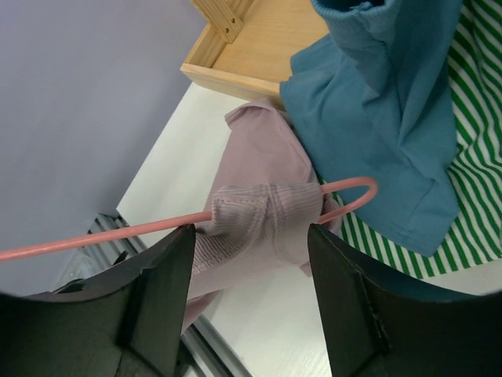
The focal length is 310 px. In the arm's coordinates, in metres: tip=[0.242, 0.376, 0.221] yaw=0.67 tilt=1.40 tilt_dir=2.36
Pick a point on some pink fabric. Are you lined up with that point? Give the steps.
Pink fabric: at (255, 235)
Going straight down, the gripper lands at: (278, 246)
Gap right in the image ≈ -0.005 m
Gap up in the image ≈ 0.003 m
Image right, in the arm's axes = (cos(yaw), sin(yaw)) = (cos(0.67), sin(0.67)) = (0.784, 0.621)
Image up, in the arm's axes = (-sin(yaw), cos(yaw)) = (-0.621, 0.784)
Move = gap right × image right + gap up × image up = -0.005 × (0.784, 0.621) + 0.003 × (-0.621, 0.784) = (-0.006, -0.001) m
Target = tip + move = (0.242, 0.376) + (-0.006, -0.001) = (0.236, 0.375) m
Distance to move = √((-0.006)² + (-0.001)²) = 0.006 m
Lined up (within 0.02 m)? 0.006 < 0.02, so yes
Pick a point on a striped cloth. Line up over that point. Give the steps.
Striped cloth: at (471, 243)
Going straight down, the gripper lands at: (278, 246)
Gap right in the image ≈ 0.089 m
Gap up in the image ≈ 0.028 m
Image right, in the arm's axes = (cos(yaw), sin(yaw)) = (cos(0.67), sin(0.67)) = (0.784, 0.621)
Image up, in the arm's axes = (-sin(yaw), cos(yaw)) = (-0.621, 0.784)
Move = gap right × image right + gap up × image up = 0.089 × (0.784, 0.621) + 0.028 × (-0.621, 0.784) = (0.052, 0.077) m
Target = tip + move = (0.242, 0.376) + (0.052, 0.077) = (0.294, 0.453) m
Distance to move = √(0.052² + 0.077²) = 0.093 m
Lined up before the move (within 0.02 m)? 0.093 ≥ 0.02, so no
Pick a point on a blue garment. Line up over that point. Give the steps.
Blue garment: at (366, 97)
Going straight down, the gripper lands at: (278, 246)
Gap right in the image ≈ 0.050 m
Gap up in the image ≈ 0.144 m
Image right, in the arm's axes = (cos(yaw), sin(yaw)) = (cos(0.67), sin(0.67)) = (0.784, 0.621)
Image up, in the arm's axes = (-sin(yaw), cos(yaw)) = (-0.621, 0.784)
Move = gap right × image right + gap up × image up = 0.050 × (0.784, 0.621) + 0.144 × (-0.621, 0.784) = (-0.050, 0.144) m
Target = tip + move = (0.242, 0.376) + (-0.050, 0.144) = (0.192, 0.520) m
Distance to move = √((-0.050)² + 0.144²) = 0.152 m
Lined up before the move (within 0.02 m)? 0.152 ≥ 0.02, so no
